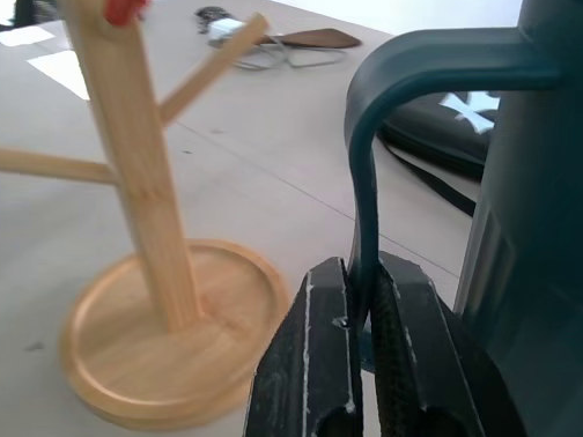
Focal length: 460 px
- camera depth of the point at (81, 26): 14.6 centimeters
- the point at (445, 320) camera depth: 7.1 centimeters
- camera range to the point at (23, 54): 56.1 centimeters
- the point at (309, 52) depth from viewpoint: 58.3 centimeters
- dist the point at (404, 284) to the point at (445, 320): 1.1 centimeters
